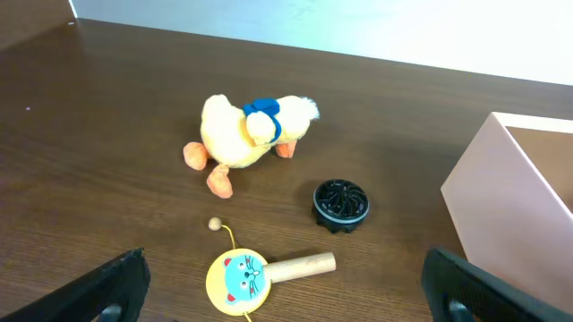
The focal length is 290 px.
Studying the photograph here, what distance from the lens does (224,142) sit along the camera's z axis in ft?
0.917

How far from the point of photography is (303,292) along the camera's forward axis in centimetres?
22.8

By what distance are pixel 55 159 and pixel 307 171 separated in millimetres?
275

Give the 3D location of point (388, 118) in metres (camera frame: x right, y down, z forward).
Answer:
(0.145, -0.062, 0.420)

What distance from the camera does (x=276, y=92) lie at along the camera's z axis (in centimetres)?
45.0

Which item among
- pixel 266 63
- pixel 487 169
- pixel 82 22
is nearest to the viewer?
pixel 487 169

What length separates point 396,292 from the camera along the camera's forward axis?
234 mm

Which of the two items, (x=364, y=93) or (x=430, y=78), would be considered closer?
(x=364, y=93)

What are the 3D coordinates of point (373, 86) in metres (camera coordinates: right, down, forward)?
(0.145, -0.127, 0.488)

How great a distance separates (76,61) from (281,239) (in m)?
0.469

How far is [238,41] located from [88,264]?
48.7 centimetres

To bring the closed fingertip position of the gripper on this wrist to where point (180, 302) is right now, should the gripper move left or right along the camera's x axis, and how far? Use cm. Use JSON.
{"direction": "left", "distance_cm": 7.9}

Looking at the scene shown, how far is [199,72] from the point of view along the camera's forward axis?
477 millimetres

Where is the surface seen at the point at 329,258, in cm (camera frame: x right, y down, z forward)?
(3.3, 7.8, 23.3)

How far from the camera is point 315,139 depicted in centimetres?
37.2

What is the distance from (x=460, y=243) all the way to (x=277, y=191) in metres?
0.183

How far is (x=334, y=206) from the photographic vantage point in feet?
0.877

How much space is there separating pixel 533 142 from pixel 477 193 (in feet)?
0.253

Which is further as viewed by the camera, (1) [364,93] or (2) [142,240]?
(1) [364,93]

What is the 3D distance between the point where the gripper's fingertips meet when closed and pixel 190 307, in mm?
156

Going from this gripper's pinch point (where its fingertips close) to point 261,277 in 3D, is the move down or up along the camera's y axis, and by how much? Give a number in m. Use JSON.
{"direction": "down", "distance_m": 0.055}

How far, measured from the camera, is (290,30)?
57.0 centimetres

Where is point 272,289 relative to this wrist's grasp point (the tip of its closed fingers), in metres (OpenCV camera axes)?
(-0.011, 0.067, 0.133)

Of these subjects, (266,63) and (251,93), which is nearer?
(251,93)

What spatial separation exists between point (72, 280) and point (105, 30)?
542 mm

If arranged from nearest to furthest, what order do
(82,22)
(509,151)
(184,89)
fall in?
(509,151)
(184,89)
(82,22)

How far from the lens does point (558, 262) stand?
18.0cm
